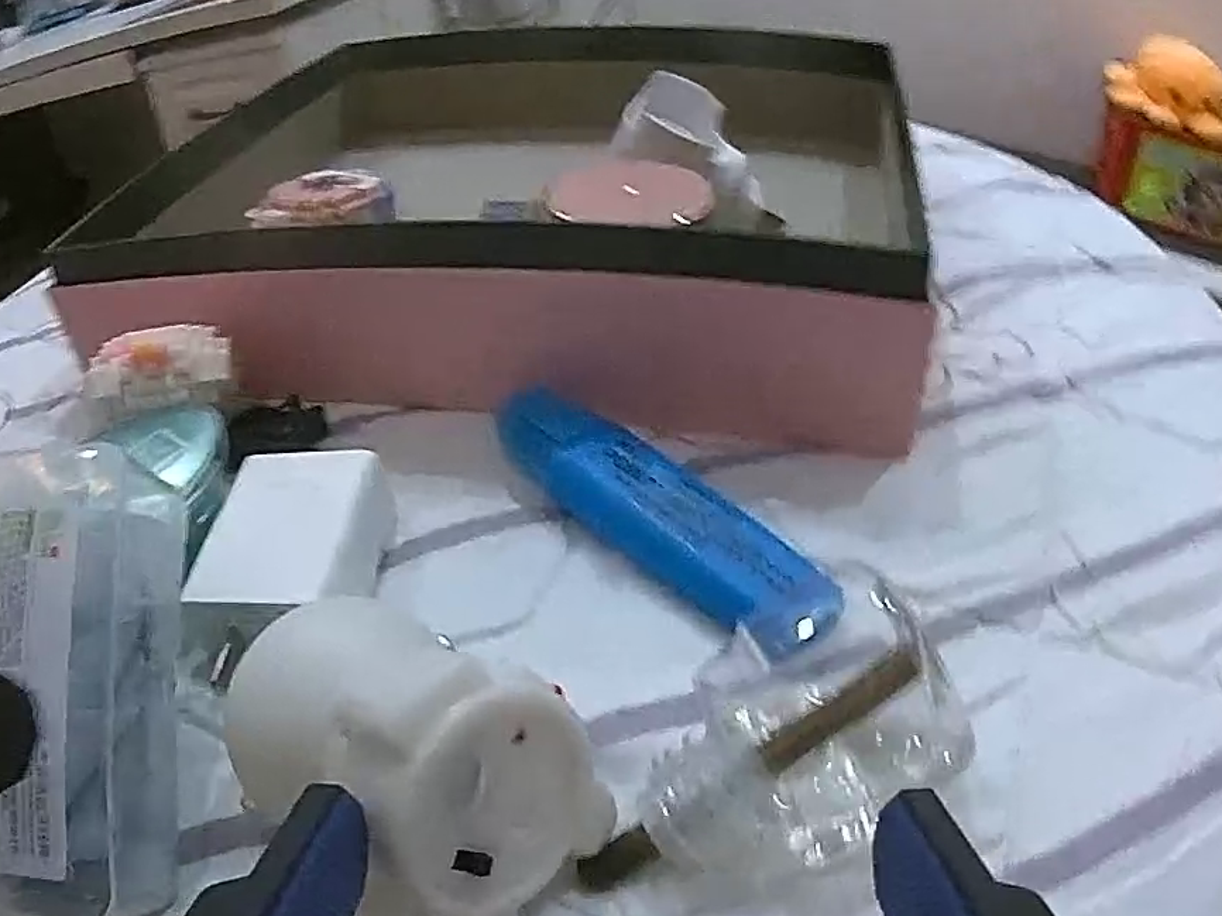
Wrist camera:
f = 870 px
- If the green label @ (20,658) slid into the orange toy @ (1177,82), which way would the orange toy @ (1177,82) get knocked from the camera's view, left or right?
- right
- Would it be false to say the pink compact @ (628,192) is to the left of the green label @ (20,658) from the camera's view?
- yes
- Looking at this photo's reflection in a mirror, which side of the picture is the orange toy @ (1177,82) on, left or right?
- left
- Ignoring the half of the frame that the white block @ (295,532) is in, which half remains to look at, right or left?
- right
